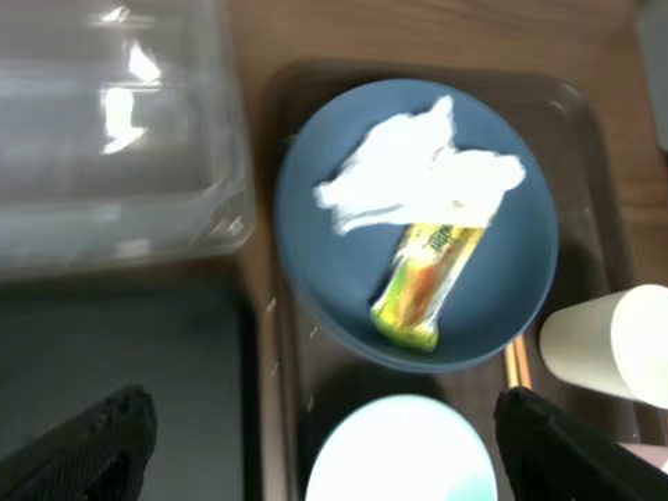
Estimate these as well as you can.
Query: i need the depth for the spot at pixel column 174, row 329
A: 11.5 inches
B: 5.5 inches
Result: A
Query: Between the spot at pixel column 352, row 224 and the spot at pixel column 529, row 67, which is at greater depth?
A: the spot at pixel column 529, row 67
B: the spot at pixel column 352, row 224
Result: A
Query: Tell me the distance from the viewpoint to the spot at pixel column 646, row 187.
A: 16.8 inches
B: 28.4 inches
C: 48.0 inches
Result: A
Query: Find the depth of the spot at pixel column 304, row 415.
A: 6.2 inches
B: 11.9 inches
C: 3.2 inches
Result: B
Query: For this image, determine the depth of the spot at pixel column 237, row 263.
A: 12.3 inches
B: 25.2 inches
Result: A
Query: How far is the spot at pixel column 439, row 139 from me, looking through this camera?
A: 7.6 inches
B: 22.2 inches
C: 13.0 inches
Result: C
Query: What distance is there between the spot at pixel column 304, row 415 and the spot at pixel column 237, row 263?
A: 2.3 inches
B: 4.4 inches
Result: B
